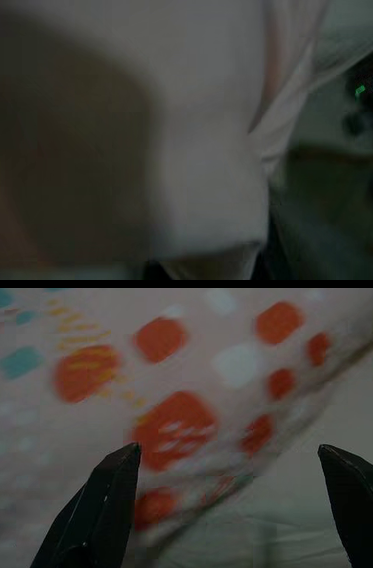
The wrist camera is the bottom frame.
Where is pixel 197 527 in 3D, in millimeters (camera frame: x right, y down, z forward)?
(8, 70, 214)

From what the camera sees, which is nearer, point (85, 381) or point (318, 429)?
point (85, 381)

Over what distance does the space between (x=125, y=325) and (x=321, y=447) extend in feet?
0.360

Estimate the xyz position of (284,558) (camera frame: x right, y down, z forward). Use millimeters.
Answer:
(70, 92, 212)

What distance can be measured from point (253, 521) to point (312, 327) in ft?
0.441

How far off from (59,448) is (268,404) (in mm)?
113

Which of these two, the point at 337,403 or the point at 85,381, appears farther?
the point at 337,403

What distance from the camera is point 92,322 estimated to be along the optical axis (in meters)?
0.152

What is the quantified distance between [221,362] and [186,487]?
70 millimetres

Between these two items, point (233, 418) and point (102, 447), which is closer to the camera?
point (102, 447)

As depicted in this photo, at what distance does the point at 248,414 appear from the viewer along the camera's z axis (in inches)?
6.61

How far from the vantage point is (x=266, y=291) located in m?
0.166

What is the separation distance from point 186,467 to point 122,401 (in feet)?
0.157

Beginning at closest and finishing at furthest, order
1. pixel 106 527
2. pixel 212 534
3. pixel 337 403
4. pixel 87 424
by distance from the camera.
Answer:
1. pixel 106 527
2. pixel 87 424
3. pixel 212 534
4. pixel 337 403

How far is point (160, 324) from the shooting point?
0.154 meters

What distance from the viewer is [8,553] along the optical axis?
0.144m

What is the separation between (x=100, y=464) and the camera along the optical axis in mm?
94

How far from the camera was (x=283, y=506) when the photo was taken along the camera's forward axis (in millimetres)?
209

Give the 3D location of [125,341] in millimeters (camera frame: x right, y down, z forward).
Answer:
(-30, -43, 150)

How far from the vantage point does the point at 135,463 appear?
10.8 centimetres

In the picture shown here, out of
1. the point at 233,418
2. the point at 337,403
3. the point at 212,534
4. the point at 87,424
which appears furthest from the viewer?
the point at 337,403

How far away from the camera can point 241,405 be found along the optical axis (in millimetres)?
161

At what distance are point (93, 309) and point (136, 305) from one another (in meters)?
0.022
